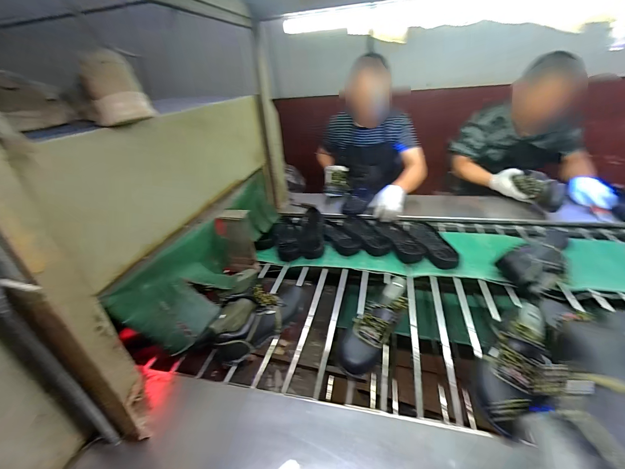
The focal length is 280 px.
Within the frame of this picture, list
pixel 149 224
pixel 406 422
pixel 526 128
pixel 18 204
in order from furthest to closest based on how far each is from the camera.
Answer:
pixel 526 128 → pixel 149 224 → pixel 406 422 → pixel 18 204

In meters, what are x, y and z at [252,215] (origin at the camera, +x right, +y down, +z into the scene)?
(-0.229, -0.071, 1.074)

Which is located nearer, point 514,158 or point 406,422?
point 406,422

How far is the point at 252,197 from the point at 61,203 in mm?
662

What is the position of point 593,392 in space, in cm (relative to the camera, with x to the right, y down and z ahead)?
(33.9, 19.1, 33.8)

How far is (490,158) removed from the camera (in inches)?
54.16

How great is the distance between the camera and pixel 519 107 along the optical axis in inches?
48.51

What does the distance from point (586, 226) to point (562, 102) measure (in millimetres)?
512

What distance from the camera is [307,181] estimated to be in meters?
1.66

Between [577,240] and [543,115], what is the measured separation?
0.58 m

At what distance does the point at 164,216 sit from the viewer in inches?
26.86

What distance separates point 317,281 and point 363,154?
818mm

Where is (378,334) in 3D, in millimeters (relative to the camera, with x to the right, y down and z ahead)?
(148, 222, 627)

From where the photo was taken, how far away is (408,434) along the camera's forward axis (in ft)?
1.55

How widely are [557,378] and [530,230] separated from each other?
33.74 inches

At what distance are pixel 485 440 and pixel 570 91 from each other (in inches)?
52.30

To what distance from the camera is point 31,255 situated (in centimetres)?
36.7

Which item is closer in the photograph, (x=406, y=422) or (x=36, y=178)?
(x=36, y=178)

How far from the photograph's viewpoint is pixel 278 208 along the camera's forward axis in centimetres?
130.2

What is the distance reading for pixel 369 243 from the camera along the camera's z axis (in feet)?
3.36

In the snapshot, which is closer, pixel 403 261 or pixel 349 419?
pixel 349 419

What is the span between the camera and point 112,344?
0.50 metres

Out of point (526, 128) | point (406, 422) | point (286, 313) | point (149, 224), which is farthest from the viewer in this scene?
point (526, 128)
